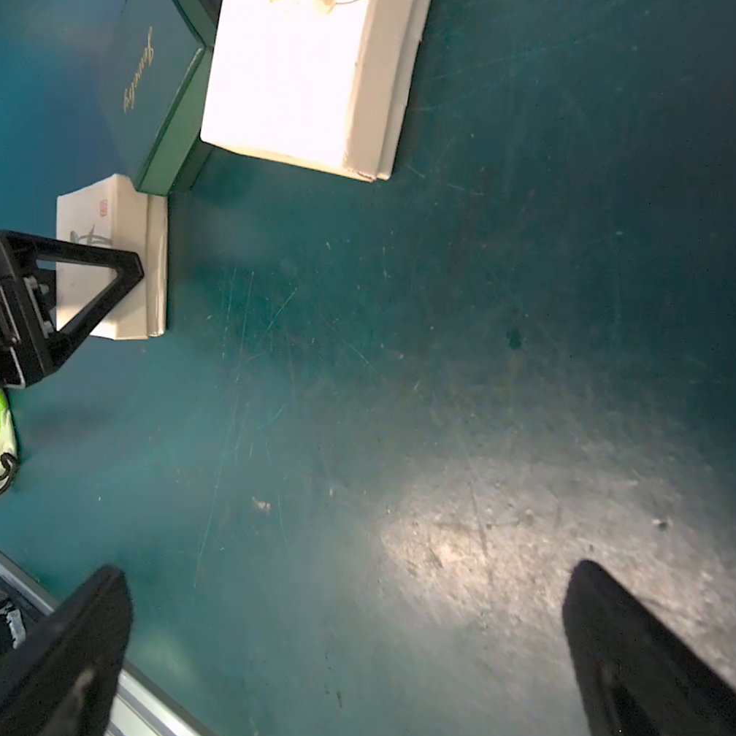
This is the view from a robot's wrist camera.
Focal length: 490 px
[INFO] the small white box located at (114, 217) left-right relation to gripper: Left
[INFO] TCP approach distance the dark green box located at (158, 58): 21 cm
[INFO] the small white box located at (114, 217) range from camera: 28 cm
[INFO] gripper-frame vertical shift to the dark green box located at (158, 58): 9 cm up
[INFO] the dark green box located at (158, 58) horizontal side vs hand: Left
